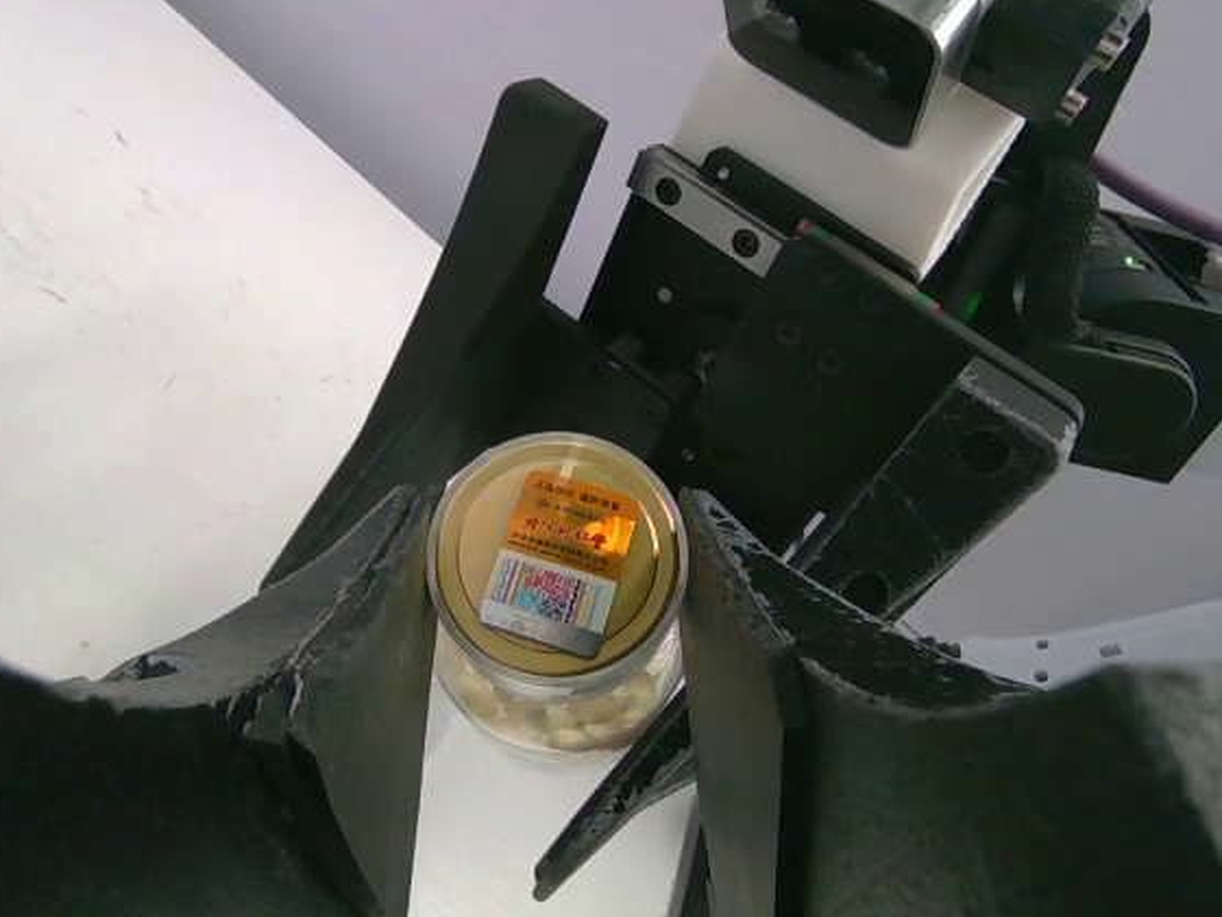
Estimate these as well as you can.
**Question:** What is the real-world size of the yellow container @ (556, 536) at its longest in metres?
**Answer:** 0.053

**Question:** will need to grip the yellow container @ (556, 536), how wide is it
(Unit: metres)
**Answer:** 0.037

**Question:** How far from the camera would you say the yellow container @ (556, 536) is in metres?
**Answer:** 0.129

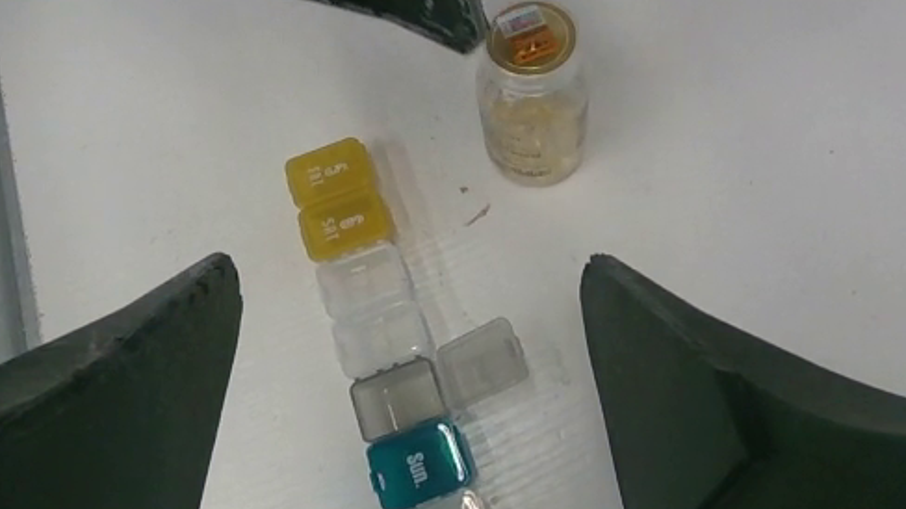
**Question:** What is the real-world size of the small gold-capped amber vial @ (338, 169) at its longest in metres?
**Answer:** 0.042

**Question:** will need to grip the grey lid @ (479, 365), how wide is it
(Unit: metres)
**Answer:** 0.027

**Question:** How far from the camera would you say the grey lid @ (479, 365) is in metres?
**Answer:** 0.301

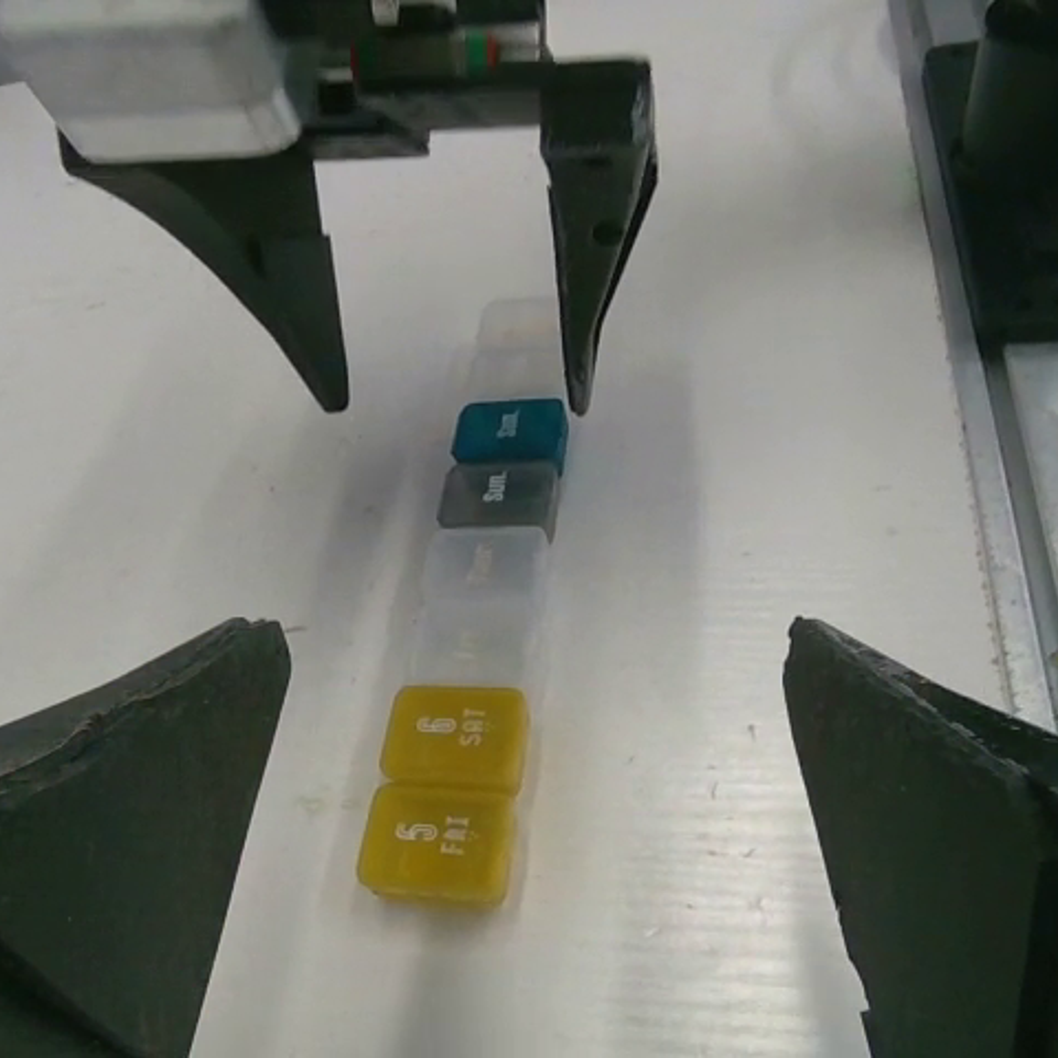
**Question:** How far from the camera would you say the small gold-capped amber vial @ (435, 847) is in metres?
**Answer:** 0.229

